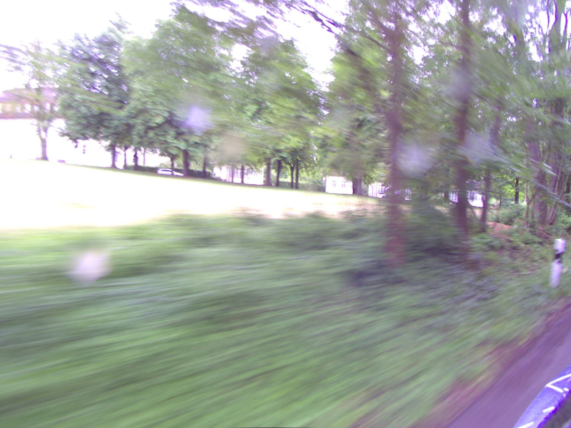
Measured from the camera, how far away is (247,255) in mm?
5156

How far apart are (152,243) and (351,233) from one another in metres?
4.95

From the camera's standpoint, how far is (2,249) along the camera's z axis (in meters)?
4.10

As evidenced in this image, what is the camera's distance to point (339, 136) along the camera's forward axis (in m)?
11.6

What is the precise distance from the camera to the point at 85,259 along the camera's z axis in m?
3.53

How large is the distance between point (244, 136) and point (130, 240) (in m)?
4.12

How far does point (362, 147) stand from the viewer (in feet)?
34.3

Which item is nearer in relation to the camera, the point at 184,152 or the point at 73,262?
the point at 73,262

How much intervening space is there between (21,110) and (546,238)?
19.0 m

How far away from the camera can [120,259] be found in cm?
375

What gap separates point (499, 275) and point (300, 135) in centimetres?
670

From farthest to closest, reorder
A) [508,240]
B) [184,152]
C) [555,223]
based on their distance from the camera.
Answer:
[184,152] → [555,223] → [508,240]

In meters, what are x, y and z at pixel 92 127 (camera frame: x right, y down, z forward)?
(-19.98, -8.59, 35.92)

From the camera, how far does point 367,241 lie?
7294 mm

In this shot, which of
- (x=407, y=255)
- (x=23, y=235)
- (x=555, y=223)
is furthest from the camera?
(x=555, y=223)

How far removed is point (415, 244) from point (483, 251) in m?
1.92

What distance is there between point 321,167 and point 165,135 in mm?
24567

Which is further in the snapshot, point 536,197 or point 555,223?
point 555,223

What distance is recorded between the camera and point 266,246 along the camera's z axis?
6.11 meters

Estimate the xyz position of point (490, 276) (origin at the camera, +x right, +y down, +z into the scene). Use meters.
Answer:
(4.27, 1.25, 7.53)

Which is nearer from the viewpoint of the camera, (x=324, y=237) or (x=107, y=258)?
(x=107, y=258)

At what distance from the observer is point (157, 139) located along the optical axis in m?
33.5

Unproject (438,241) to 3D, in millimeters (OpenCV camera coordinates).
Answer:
(3299, 566, 7761)
